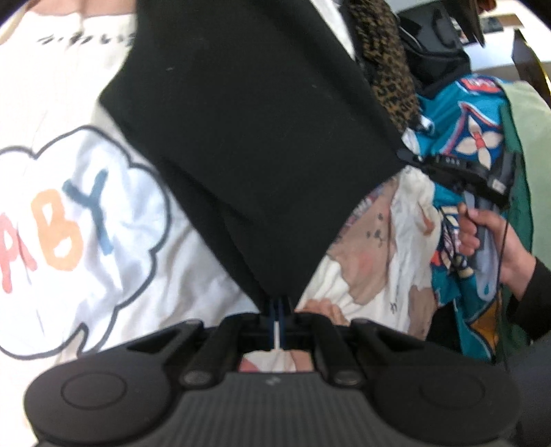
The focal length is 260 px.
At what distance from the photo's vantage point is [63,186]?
10.4 cm

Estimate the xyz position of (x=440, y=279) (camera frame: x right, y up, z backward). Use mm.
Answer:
(383, -92, -494)

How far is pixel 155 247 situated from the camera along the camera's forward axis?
143 mm

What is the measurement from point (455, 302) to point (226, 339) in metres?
0.63

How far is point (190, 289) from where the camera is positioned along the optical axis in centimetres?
15.9

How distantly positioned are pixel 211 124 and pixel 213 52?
0.07 meters

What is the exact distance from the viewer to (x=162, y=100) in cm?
14.6

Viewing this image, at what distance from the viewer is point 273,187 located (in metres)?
0.22

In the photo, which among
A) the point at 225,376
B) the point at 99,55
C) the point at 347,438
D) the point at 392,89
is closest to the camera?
the point at 347,438

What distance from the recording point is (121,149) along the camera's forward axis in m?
0.13

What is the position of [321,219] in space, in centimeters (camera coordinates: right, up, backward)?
(4.5, 2.0, -24.5)

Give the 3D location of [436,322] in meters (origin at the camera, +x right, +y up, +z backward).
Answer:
(0.392, -0.203, -0.506)

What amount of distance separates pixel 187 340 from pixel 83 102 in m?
0.16

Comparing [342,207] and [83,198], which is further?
[342,207]

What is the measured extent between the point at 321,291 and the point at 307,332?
0.16 metres

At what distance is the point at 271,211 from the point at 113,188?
0.411 ft

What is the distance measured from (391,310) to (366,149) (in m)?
0.24

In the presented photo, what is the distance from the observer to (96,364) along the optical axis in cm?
5.6

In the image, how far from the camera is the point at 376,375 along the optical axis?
0.06 m

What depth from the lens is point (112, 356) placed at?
0.202ft

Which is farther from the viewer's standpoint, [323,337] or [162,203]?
[162,203]

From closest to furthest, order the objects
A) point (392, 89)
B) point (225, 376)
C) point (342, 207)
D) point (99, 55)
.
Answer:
point (225, 376) < point (99, 55) < point (342, 207) < point (392, 89)

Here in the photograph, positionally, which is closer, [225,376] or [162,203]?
[225,376]
